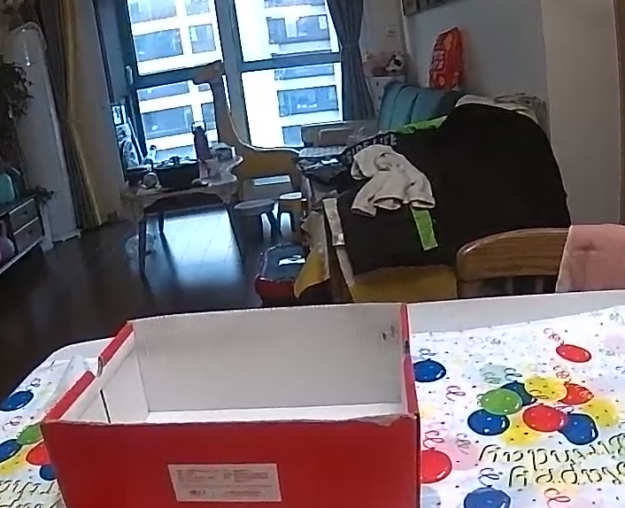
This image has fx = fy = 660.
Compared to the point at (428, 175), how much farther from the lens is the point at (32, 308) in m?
1.2 m, approximately.
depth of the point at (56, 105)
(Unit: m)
Estimated at 4.8 m.
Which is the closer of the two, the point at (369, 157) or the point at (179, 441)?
The point at (179, 441), I think.
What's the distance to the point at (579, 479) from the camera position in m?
That's 0.5 m.
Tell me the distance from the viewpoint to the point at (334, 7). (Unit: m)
About 4.9 m from the camera.
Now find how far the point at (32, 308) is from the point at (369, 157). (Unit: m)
2.2 m or so.
